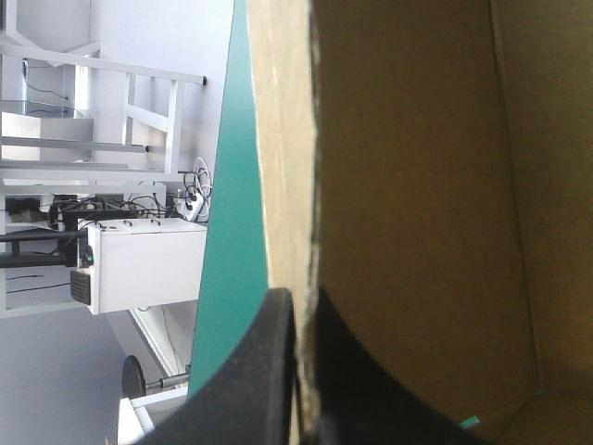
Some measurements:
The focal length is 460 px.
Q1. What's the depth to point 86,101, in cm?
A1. 381.2

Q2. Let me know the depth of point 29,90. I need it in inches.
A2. 161.7

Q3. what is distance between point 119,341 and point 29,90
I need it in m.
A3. 2.405

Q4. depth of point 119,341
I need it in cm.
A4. 332.5

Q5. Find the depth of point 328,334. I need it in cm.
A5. 9.0

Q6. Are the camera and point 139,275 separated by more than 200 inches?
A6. no

